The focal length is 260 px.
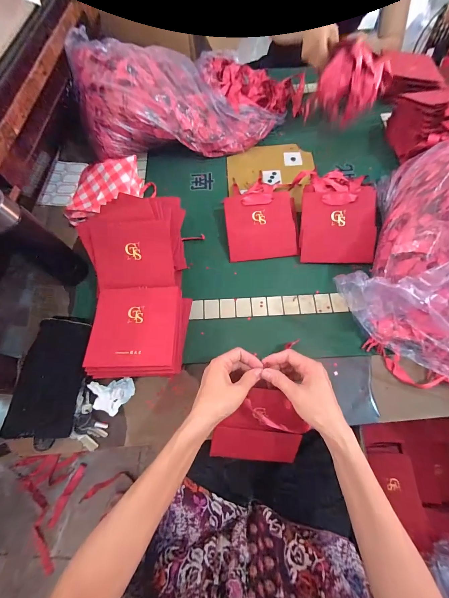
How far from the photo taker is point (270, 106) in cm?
67.6

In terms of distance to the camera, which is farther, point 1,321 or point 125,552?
point 1,321

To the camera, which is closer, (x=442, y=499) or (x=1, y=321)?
(x=1, y=321)

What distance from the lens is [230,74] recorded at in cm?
68.3

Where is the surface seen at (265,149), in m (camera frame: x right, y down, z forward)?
(0.103, -0.375, 0.660)

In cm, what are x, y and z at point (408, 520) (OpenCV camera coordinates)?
(43.4, 52.4, 62.3)

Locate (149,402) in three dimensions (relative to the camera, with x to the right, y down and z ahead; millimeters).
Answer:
(-130, 180, 457)

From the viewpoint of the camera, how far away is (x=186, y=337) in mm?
492

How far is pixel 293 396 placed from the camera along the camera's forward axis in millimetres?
364

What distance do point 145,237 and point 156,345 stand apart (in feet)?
0.637

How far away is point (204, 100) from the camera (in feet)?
2.052

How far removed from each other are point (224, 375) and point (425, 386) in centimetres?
34.2

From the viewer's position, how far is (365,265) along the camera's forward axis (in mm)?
502

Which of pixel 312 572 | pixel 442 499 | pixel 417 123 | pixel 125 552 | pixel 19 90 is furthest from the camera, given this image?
pixel 442 499

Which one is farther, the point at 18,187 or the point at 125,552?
the point at 18,187

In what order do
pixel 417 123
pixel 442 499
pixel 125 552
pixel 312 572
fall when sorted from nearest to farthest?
pixel 125 552 < pixel 312 572 < pixel 417 123 < pixel 442 499

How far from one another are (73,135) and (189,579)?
3.027 ft

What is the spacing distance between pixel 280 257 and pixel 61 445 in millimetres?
937

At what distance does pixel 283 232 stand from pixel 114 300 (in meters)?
0.356

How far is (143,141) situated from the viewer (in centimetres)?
61.1

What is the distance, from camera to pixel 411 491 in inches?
25.53

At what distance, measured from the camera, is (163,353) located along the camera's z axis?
413mm

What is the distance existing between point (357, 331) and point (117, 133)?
2.110 ft
